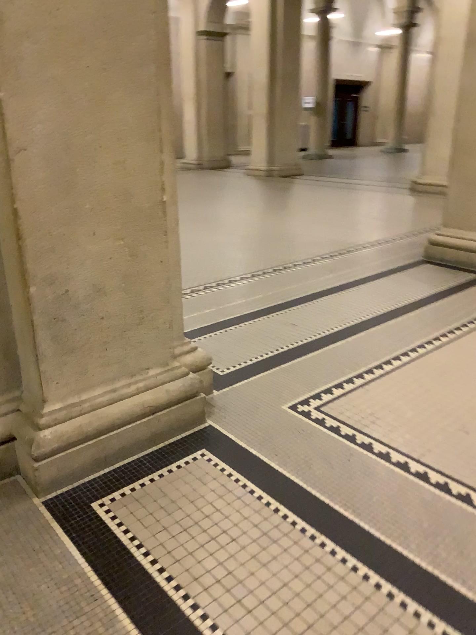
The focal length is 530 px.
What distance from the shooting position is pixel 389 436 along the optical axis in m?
2.15

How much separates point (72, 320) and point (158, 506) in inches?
27.0

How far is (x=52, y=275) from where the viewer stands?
172cm

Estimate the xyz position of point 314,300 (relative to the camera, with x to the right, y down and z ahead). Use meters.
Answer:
(0.55, -0.07, 3.75)

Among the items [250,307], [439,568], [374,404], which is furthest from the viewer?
[250,307]

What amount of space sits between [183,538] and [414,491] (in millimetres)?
805

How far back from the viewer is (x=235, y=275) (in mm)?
4270

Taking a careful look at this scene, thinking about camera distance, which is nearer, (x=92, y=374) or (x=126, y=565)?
(x=126, y=565)

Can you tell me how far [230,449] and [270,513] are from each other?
386 millimetres

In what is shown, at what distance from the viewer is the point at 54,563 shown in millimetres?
1521

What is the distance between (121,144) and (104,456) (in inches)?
43.8

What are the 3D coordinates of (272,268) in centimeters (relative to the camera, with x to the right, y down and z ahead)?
(30, -36, 448)

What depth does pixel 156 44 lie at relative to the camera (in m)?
1.70

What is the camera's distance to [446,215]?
4.88 m

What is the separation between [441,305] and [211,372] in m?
1.90

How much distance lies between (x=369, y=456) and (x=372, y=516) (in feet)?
1.10

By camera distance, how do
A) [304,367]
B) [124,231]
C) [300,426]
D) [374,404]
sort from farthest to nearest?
[304,367] > [374,404] > [300,426] > [124,231]

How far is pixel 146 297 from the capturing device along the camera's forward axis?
198 cm

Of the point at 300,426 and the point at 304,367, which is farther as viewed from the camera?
the point at 304,367

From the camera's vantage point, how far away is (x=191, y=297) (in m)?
3.75

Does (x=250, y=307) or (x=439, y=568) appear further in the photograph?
(x=250, y=307)

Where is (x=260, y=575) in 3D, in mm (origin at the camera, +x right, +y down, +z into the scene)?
(66, 743, 1482)

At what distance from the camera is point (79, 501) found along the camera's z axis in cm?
176
